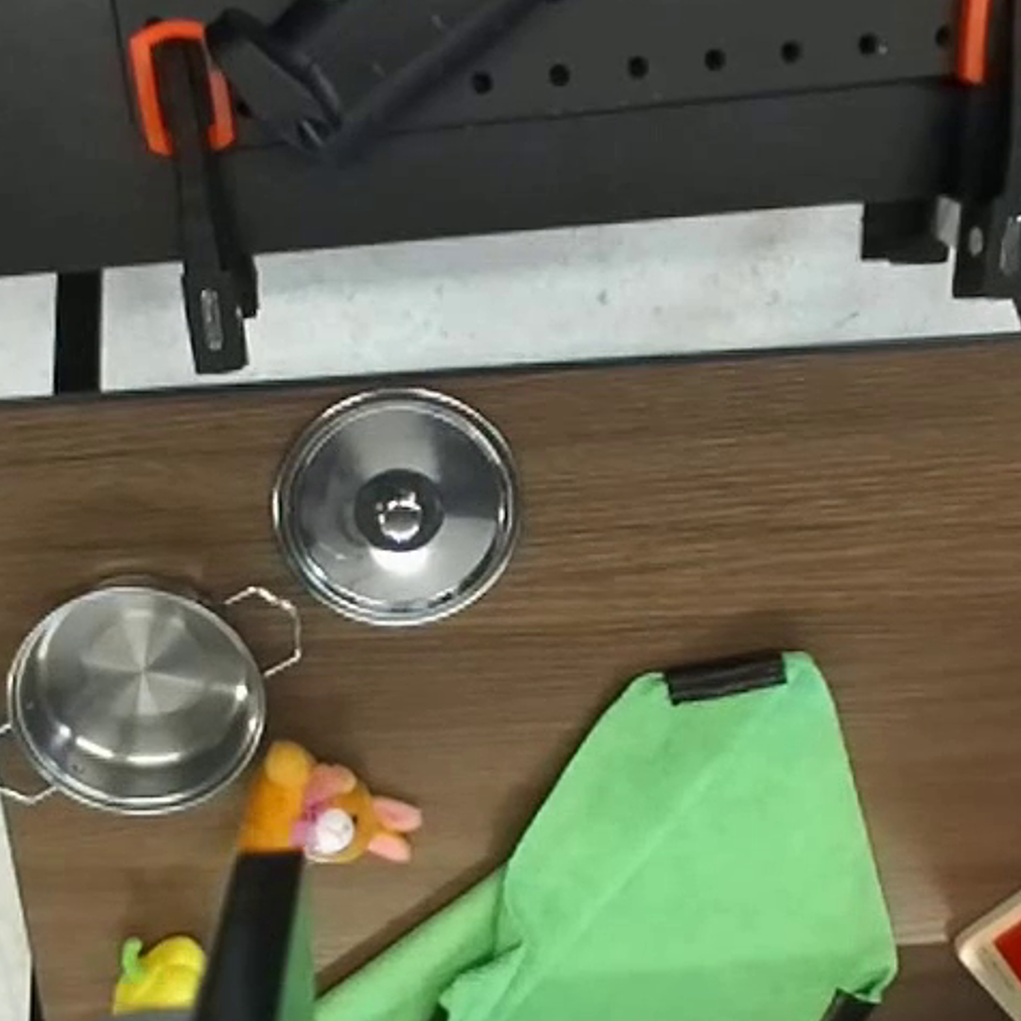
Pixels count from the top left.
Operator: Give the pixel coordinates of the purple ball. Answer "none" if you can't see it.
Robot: none
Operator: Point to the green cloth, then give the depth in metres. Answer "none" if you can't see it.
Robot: <673, 895>, 0.752 m
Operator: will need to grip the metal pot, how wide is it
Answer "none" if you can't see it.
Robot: Probably around 0.107 m.
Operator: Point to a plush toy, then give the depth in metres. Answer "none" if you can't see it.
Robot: <321, 811>, 0.693 m
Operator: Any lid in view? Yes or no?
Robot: Yes.
